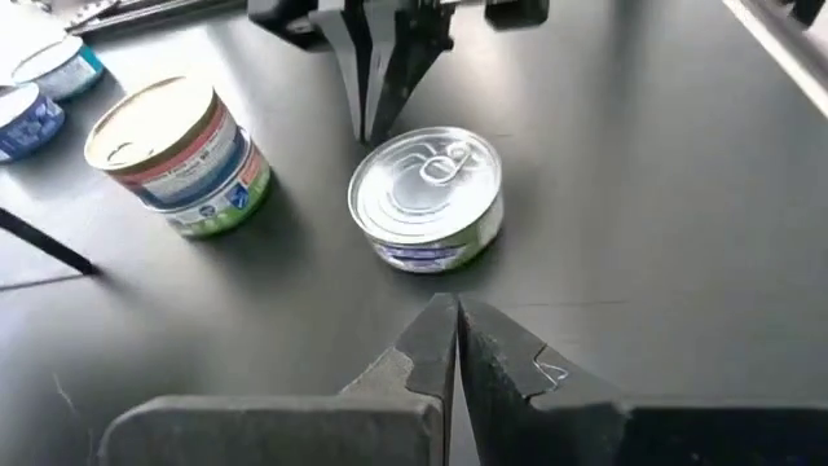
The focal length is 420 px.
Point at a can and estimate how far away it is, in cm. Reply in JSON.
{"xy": [423, 188], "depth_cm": 22.0}
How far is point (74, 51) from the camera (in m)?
0.47
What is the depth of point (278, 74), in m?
0.40
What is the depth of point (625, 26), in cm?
32.6
